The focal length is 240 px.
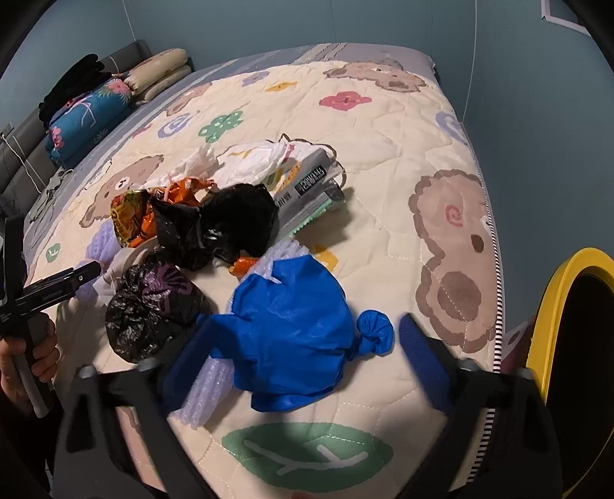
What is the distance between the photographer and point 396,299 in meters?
0.15

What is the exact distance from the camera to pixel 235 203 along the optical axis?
0.16 metres

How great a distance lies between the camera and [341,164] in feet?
0.80

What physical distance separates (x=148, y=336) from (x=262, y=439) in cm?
10.3

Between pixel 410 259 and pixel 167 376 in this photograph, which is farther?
pixel 410 259

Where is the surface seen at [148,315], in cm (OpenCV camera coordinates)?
(-11.0, 4.6, 13.3)

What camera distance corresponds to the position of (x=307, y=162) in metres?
0.16

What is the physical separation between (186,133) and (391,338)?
0.50m

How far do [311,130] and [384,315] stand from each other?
26.7cm

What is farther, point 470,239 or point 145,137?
point 145,137

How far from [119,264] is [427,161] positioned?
0.34 metres

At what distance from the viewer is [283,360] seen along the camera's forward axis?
112 mm

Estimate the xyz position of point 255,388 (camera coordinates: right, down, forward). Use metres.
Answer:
(-0.031, 0.081, 0.120)

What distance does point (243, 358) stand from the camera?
11.8cm

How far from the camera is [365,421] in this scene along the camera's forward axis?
0.362 ft

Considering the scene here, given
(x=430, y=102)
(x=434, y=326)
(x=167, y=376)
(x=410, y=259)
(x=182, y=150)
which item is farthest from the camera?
(x=182, y=150)

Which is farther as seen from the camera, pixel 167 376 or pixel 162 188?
pixel 162 188

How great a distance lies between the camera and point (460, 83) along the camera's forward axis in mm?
968

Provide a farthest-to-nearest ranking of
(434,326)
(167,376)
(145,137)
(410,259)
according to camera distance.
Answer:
(145,137) → (410,259) → (434,326) → (167,376)

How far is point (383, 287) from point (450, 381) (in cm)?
9.7

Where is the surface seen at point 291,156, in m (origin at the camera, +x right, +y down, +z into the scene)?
(-0.019, -0.112, 0.270)

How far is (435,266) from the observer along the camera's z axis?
158 millimetres

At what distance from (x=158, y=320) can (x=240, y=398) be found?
7.7 centimetres
